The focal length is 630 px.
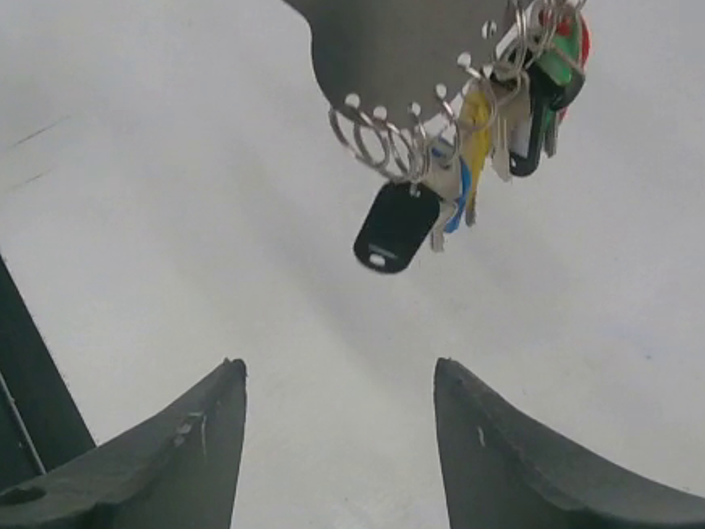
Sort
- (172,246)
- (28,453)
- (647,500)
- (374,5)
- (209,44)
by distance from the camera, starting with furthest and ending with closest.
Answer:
(209,44) > (172,246) > (28,453) > (374,5) > (647,500)

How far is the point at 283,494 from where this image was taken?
1.126ft

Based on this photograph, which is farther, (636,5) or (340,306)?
(636,5)

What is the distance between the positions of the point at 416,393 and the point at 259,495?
4.20 inches

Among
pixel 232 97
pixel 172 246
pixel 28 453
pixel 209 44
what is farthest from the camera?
pixel 209 44

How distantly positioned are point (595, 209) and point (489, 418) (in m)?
0.358

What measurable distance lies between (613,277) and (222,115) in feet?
1.006

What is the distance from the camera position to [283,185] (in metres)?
0.453

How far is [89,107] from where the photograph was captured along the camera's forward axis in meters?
0.504

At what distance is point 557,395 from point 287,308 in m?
0.172

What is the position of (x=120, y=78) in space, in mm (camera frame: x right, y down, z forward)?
(-189, -151, 519)

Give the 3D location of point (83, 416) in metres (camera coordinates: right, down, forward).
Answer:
(-0.163, 0.092, 0.372)

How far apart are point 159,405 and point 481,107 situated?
270 mm

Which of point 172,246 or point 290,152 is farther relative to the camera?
point 290,152

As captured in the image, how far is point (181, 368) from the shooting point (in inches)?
15.17

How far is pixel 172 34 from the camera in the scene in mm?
542

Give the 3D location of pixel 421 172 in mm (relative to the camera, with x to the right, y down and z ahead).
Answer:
(22, -29, 204)

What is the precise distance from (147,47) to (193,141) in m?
0.117

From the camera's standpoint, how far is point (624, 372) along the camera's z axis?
0.370m

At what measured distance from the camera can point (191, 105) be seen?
0.499 meters

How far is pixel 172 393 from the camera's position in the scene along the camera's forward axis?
0.377 meters

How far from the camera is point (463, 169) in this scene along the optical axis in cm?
20.4

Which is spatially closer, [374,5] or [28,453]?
[374,5]
